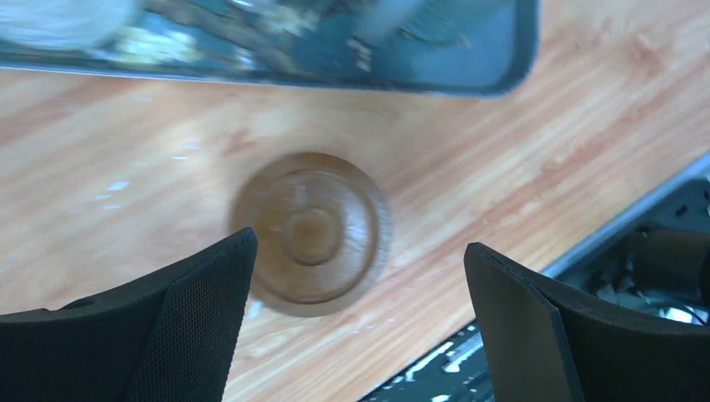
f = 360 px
Given the surface at (481, 90) and the surface at (138, 170), return the one closer to the camera. surface at (138, 170)
what is distance of the surface at (237, 253) to the camera
Report lengths in inches. No need to be exact. Number only. 5
Now find how far the surface at (65, 143) is from the surface at (277, 142). Report lengths in inches. No need to be exact. Number only. 5
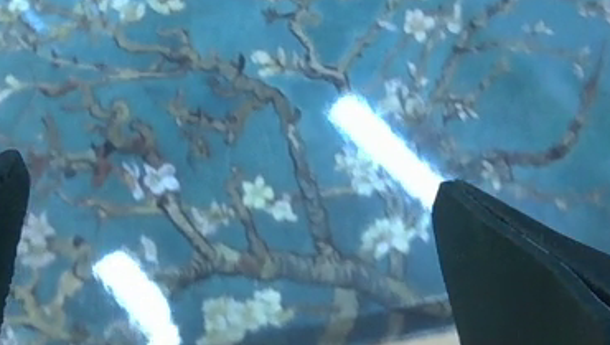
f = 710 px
what is distance of the surface at (98, 169) to the camera
Report lengths in inches. No need to be exact. Number only. 13
Now find how far the surface at (604, 118) is from the surface at (269, 86). Report lengths in inches. No need to be exact. Number only. 6
